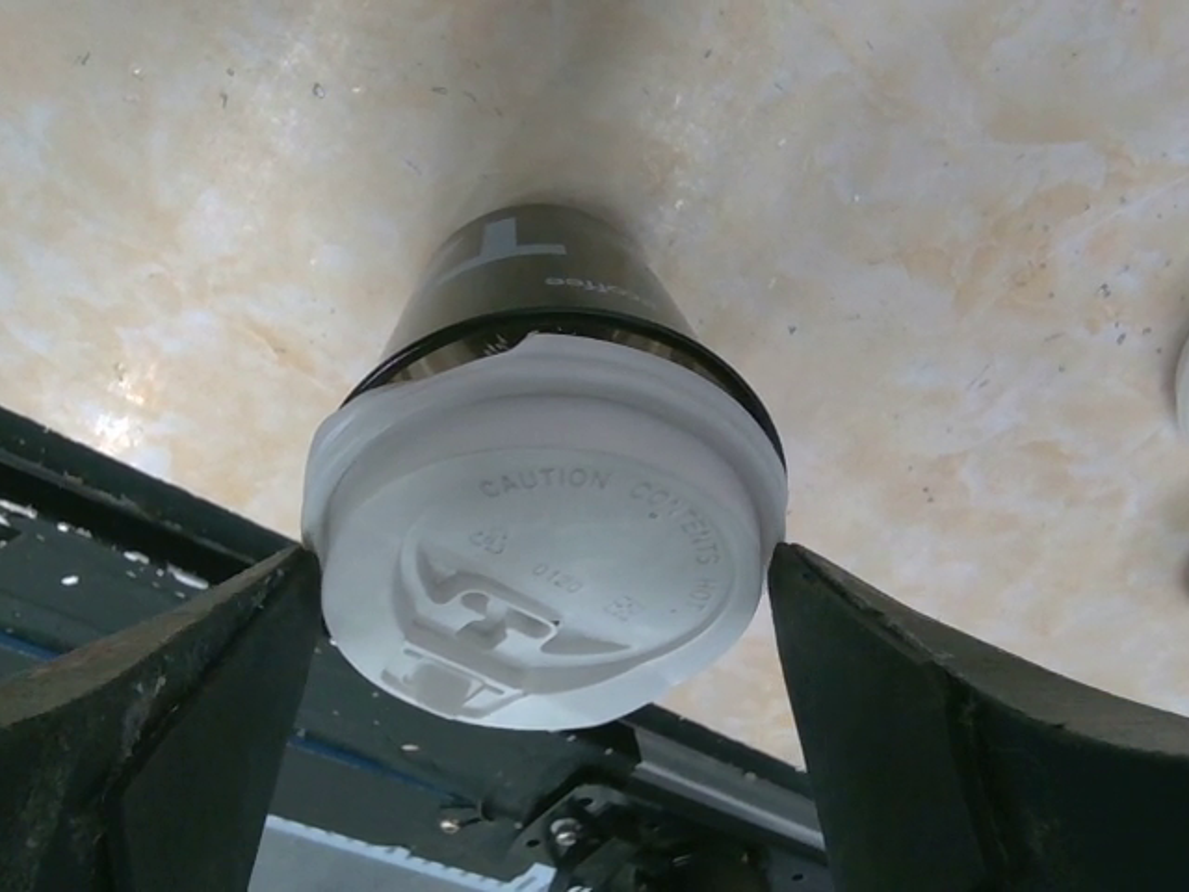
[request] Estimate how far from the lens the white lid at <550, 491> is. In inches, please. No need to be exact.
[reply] 5
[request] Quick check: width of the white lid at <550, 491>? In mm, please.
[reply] 81
